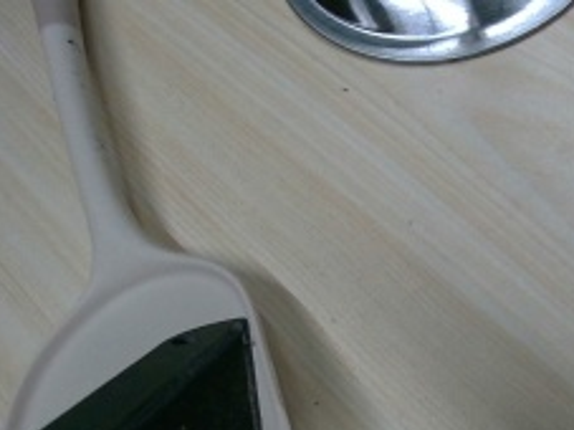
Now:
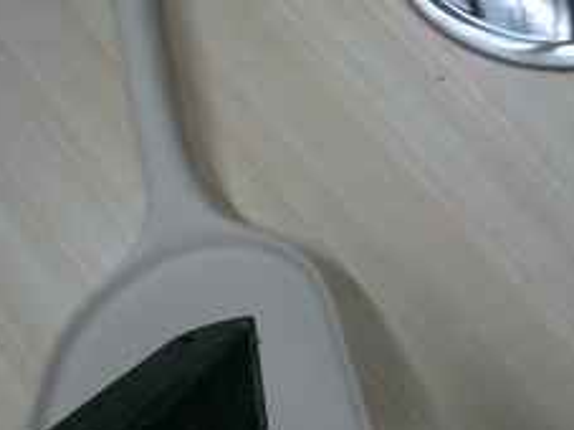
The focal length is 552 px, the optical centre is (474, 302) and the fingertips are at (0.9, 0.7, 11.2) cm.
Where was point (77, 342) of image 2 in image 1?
[44, 374]
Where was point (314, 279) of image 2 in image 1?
[239, 292]
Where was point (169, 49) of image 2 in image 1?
[107, 111]
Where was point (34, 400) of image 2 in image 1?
[6, 423]
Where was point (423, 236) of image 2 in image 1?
[342, 236]
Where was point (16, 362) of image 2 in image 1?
out of view
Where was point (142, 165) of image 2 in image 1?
[86, 215]
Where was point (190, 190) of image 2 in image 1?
[128, 230]
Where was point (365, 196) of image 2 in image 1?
[286, 209]
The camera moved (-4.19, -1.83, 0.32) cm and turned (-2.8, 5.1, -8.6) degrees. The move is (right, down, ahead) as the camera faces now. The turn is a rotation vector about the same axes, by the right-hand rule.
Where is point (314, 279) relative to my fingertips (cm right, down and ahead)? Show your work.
Same point in image 1: (239, 292)
Lens distortion: small
Without the rotation = (239, 292) rotated by (2.8, -5.1, 8.6) degrees = (184, 224)
Shift in x = 184 - 314 = -130 px
Pixels from centre = 184 - 474 = -290 px
Depth = (focal length × move right - pixels from centre × move ahead) / shift = (552 × (-4.19) - (-290) × 0.32) / (-130) = (-2312.88 - (-92.8)) / (-130) = -2220.08 / (-130) = 17.1 cm
Right of the camera = (x - centre x) × depth / focal length = (314 - 474) × 17.1 / 552 = -5.0 cm
Down from the camera = (y - centre y) × depth / focal length = (279 - 302) × 17.1 / 552 = -0.7 cm
From the fingertips = (right, down, depth) - fingertips = (-5.0, -0.7, 17.1) - (0.9, 0.7, 11.2) = (-5.9, -1.4, 5.9) cm
If I closed now, would that point be between the fingertips? no
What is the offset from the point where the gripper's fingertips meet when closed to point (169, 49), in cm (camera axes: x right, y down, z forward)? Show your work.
Same point in image 1: (107, 111)
Lens distortion: small
Without the rotation = (107, 111) rotated by (2.8, -5.1, 8.6) degrees = (61, 5)
Shift in x = 61 - 169 = -108 px
Pixels from centre = 61 - 474 = -413 px
Depth = (focal length × move right - pixels from centre × move ahead) / shift = (552 × (-4.19) - (-413) × 0.32) / (-108) = (-2312.88 - (-132.16)) / (-108) = -2180.72 / (-108) = 20.2 cm
Right of the camera ≈ -11.3 cm
Down from the camera ≈ -9.4 cm
From the fingertips = (right, down, depth) - fingertips = (-11.3, -9.4, 20.2) - (0.9, 0.7, 11.2) = (-12.2, -10.1, 9.0) cm
If I closed now, would that point be between the fingertips? no
